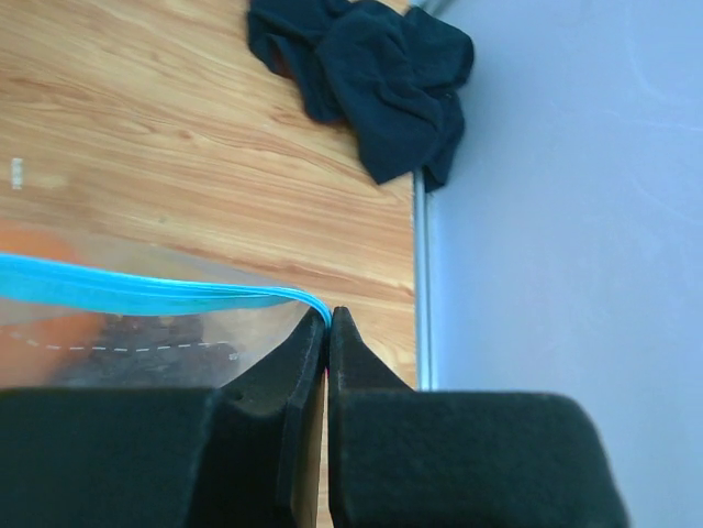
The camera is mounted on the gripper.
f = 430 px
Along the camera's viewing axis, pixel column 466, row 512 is 0.03 metres out.
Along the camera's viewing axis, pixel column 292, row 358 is 0.10 metres out.
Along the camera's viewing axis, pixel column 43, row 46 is 0.36 metres out.
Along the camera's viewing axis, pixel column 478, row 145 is 0.53 metres out.
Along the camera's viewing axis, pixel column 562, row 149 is 0.42 metres out.
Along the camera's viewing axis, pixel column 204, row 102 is 0.42 metres out.
